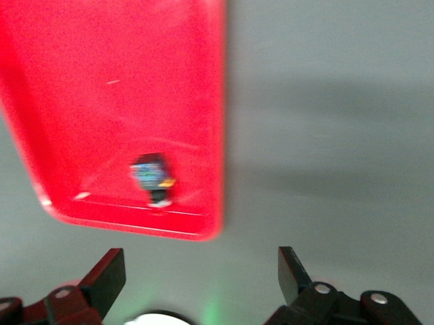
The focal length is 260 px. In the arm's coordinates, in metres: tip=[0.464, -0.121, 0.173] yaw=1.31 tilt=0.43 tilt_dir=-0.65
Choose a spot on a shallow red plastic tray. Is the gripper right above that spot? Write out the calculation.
Shallow red plastic tray: pixel (101, 68)
Where the gripper would land: (235, 147)
Error right in the picture ~ -0.155 m
Error up in the picture ~ 0.092 m
Picture right, in the arm's axes = (cos(yaw), sin(yaw)) = (cos(1.31), sin(1.31)) = (0.258, 0.966)
Picture up, in the arm's axes = (-sin(yaw), cos(yaw)) = (-0.966, 0.258)
Move = error right * picture right + error up * picture up = -0.155 * (0.258, 0.966) + 0.092 * (-0.966, 0.258) = (-0.129, -0.126) m
Target = tip + move = (0.464, -0.121) + (-0.129, -0.126) = (0.335, -0.247) m
Distance to move = sqrt((-0.129)**2 + (-0.126)**2) = 0.180 m
Lined up (within 0.02 m)? 0.180 >= 0.02, so no
